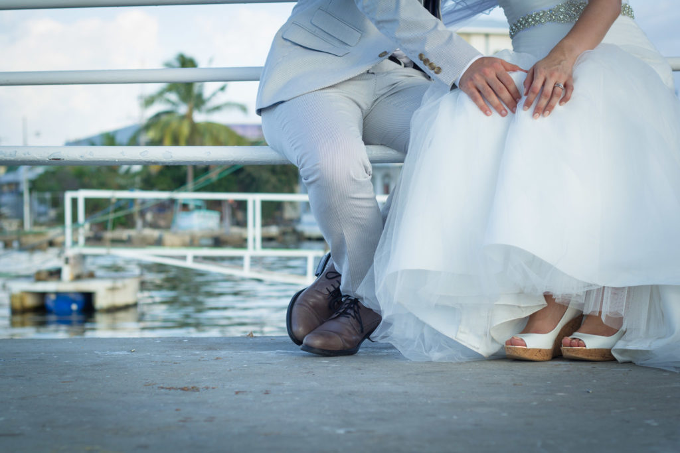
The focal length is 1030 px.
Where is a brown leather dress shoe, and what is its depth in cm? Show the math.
Position in the image: (314, 302)
Edge pixels: (291, 339), (335, 267)
Size in the image = √((335 − 291)² + (339 − 267)²) = 84 px
True size ≈ 27.4 cm
Distance from the camera = focal length × true size / size in the image = 1030 × 27.4 / 84 = 336.0 cm
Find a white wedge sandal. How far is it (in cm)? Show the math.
Position in the image: (546, 340)
Edge pixels: (509, 358), (582, 317)
Size in the image = √((582 − 509)² + (358 − 317)²) = 84 px
True size ≈ 25.9 cm
Distance from the camera = focal length × true size / size in the image = 1030 × 25.9 / 84 = 317.6 cm
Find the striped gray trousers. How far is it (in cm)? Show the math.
Position in the image: (343, 156)
Edge pixels: (341, 290), (360, 74)
Size in the image = √((360 − 341)² + (290 − 74)²) = 217 px
True size ≈ 70.3 cm
Distance from the camera = focal length × true size / size in the image = 1030 × 70.3 / 217 = 333.7 cm
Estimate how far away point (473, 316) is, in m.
3.184
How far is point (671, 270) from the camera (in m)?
3.089
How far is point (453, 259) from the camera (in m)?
3.155
